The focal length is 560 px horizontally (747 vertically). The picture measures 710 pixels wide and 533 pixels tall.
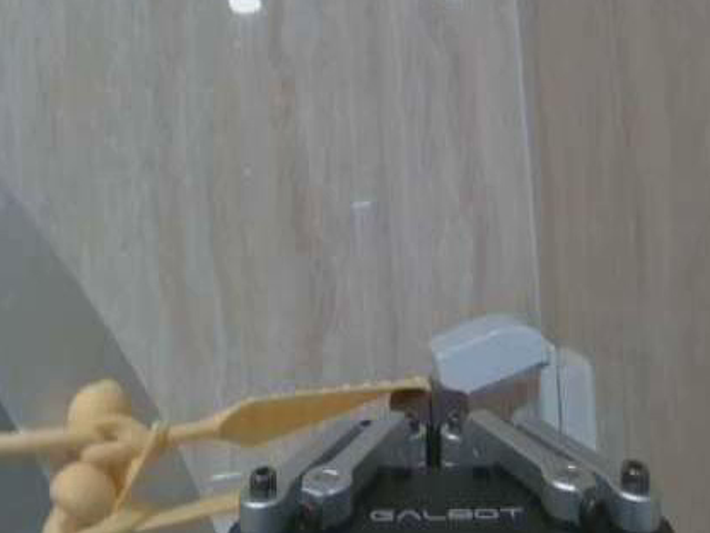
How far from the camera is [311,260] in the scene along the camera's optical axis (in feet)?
2.204

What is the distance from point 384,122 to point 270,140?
5.46 inches

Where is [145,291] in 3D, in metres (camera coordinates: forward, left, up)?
(0.675, 0.244, -0.021)

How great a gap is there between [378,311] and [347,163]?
14.0 centimetres

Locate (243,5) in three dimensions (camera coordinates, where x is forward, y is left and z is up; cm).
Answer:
(66.9, 13.3, 23.7)

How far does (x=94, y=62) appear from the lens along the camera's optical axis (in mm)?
673

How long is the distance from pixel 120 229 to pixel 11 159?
14.0 centimetres

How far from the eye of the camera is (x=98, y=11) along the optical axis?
2.206ft

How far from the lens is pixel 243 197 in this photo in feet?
2.204

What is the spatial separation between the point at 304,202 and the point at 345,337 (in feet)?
0.432

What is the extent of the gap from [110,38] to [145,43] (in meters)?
0.042

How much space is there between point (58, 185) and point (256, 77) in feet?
0.818

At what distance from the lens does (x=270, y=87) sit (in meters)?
0.668

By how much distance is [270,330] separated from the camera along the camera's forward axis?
0.674 metres

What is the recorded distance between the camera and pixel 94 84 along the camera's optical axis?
0.673 meters

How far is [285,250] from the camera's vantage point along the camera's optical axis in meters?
0.672

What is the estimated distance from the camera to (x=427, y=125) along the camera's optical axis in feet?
2.185

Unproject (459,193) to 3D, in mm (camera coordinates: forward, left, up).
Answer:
(667, -131, 68)
